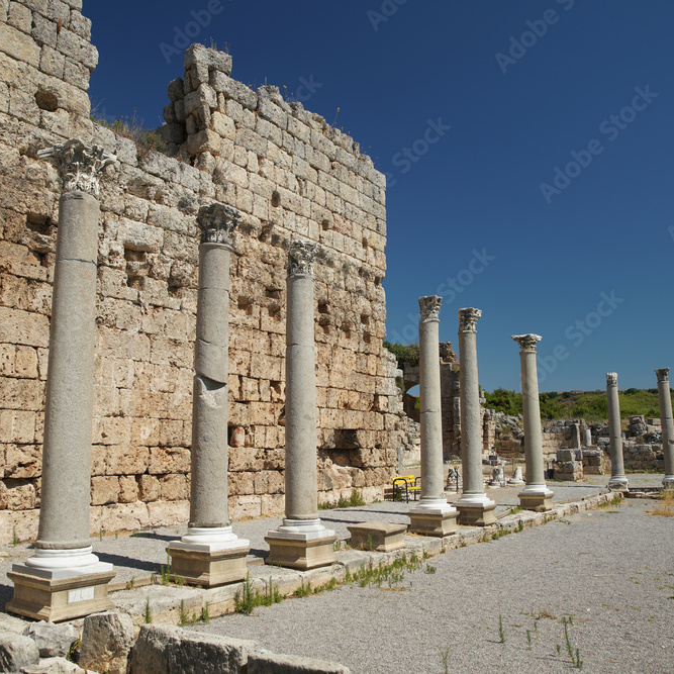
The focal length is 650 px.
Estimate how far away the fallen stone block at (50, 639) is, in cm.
452.3
